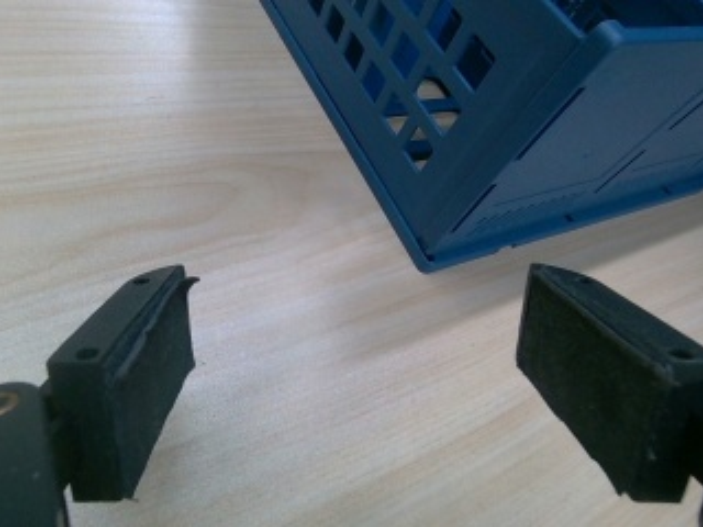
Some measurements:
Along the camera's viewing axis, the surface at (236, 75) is 20 cm out.
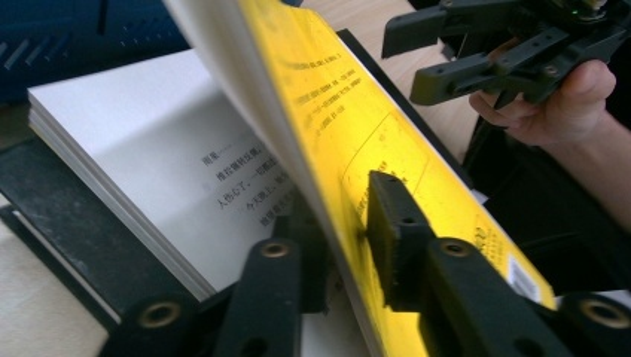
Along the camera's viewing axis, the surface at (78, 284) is 11 cm out.
